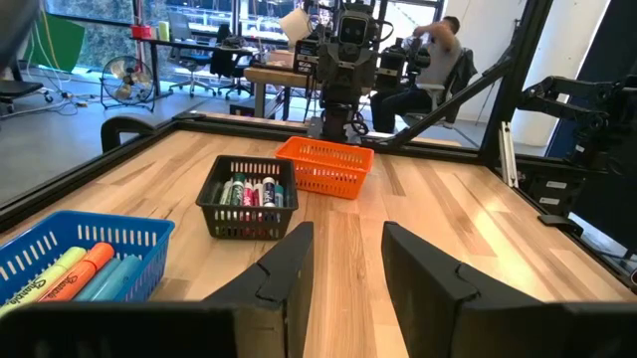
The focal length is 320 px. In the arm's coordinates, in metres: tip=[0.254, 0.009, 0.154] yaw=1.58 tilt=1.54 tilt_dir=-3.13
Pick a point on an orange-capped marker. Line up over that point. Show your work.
Orange-capped marker: at (67, 286)
Going straight down, the gripper lands: below the image
Error right in the image ≈ -0.199 m
Error up in the image ≈ 0.103 m
Image right, in the arm's axes = (cos(yaw), sin(yaw)) = (cos(1.58), sin(1.58)) = (-0.009, 1.000)
Image up, in the arm's axes = (-sin(yaw), cos(yaw)) = (-1.000, -0.009)
Move = error right × image right + error up × image up = -0.199 × (-0.009, 1.000) + 0.103 × (-1.000, -0.009) = (-0.101, -0.200) m
New position = tip + move = (0.254, 0.009) + (-0.101, -0.200) = (0.153, -0.191) m
Distance to move = √((-0.101)² + (-0.200)²) = 0.224 m
Lined up before the move (within 0.02 m)? 0.224 ≥ 0.02, so no
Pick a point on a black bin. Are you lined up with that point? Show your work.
Black bin: at (253, 223)
Going straight down, the gripper lands: below the image
Error right in the image ≈ -0.081 m
Error up in the image ≈ 0.234 m
Image right, in the arm's axes = (cos(yaw), sin(yaw)) = (cos(1.58), sin(1.58)) = (-0.009, 1.000)
Image up, in the arm's axes = (-sin(yaw), cos(yaw)) = (-1.000, -0.009)
Move = error right × image right + error up × image up = -0.081 × (-0.009, 1.000) + 0.234 × (-1.000, -0.009) = (-0.233, -0.083) m
New position = tip + move = (0.254, 0.009) + (-0.233, -0.083) = (0.021, -0.074) m
Distance to move = √((-0.233)² + (-0.083)²) = 0.247 m
Lined up (within 0.02 m)? 0.247 ≥ 0.02, so no
